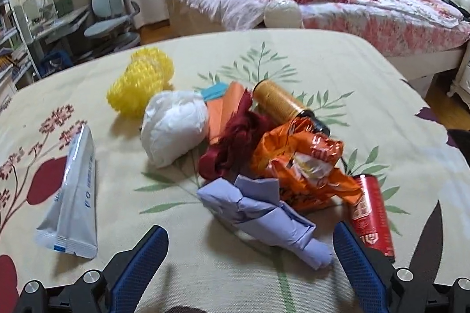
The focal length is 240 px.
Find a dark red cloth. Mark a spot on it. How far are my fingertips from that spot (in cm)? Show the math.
Where the fingertips would meet: at (247, 225), depth ≈ 13.1 cm
Dark red cloth: at (241, 136), depth ≈ 13.5 cm
Ahead = object depth - fingertip depth = 13.5 - 13.1 = 0.4 cm
Right of the fingertips ≈ -0.3 cm
Down from the fingertips ≈ -5.0 cm
Straight-line distance = √(ahead² + right² + down²) = √(0.4² + (-0.3)² + (-5.0)²) = 5.0 cm
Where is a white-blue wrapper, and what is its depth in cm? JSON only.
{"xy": [67, 229], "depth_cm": 11.4}
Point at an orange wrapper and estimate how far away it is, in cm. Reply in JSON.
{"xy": [293, 153], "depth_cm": 12.6}
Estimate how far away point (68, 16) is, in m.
1.458
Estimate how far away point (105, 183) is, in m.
0.158
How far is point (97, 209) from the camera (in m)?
0.144
